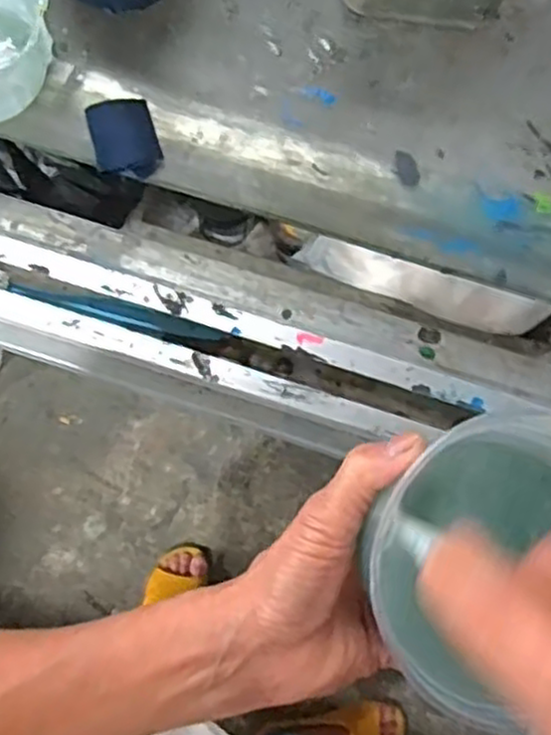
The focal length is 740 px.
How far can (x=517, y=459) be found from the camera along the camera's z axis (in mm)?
322

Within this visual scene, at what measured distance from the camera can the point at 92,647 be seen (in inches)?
13.15

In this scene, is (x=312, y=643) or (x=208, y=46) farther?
(x=208, y=46)

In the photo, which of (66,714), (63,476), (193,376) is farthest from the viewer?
(63,476)

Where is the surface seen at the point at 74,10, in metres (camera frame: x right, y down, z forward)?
(-0.145, -0.257, 0.503)

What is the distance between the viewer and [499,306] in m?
1.083

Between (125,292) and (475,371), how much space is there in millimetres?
231

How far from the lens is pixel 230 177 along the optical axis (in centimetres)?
49.4

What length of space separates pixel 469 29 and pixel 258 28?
15.1 cm

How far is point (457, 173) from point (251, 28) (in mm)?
177

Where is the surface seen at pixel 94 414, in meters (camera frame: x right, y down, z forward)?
(-0.300, 0.075, 1.213)

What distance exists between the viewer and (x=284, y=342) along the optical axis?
1.489ft

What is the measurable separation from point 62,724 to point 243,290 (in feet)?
0.875

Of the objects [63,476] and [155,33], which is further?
[63,476]

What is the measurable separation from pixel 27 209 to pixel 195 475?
2.661 feet

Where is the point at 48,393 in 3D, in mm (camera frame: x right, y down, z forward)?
(-380, 41, 1213)

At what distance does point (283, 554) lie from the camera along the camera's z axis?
1.077 feet

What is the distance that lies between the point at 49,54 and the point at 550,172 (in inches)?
13.83

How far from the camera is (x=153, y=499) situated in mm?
1214

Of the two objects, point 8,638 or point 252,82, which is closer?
point 8,638

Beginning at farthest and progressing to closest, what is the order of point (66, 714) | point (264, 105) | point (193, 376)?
point (264, 105) → point (193, 376) → point (66, 714)

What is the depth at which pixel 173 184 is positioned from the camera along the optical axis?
0.495m

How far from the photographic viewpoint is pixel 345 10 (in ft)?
1.686
